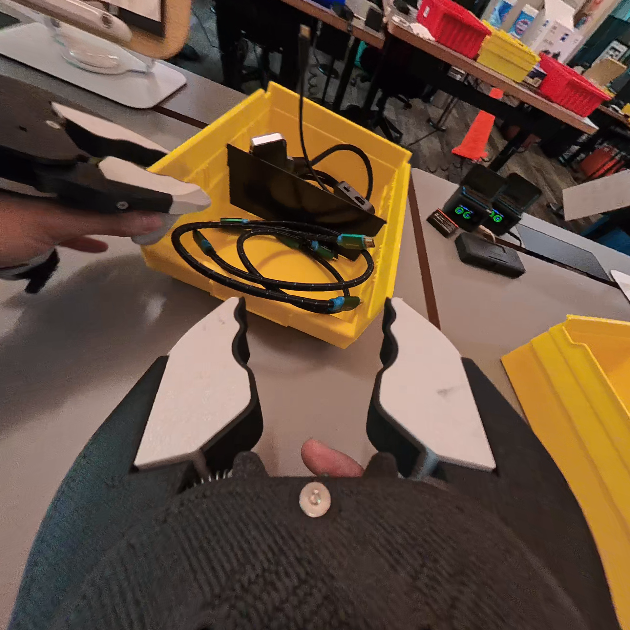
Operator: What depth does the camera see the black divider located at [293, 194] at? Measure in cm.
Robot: 30.8 cm
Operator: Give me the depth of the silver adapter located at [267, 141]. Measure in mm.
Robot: 283 mm
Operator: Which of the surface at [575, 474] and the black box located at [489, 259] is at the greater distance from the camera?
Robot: the black box located at [489, 259]
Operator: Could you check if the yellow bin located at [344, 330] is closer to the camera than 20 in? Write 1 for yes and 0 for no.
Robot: 1
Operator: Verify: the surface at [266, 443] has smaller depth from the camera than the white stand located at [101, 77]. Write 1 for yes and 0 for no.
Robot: 1
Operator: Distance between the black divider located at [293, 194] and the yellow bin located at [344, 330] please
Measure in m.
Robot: 0.177 m
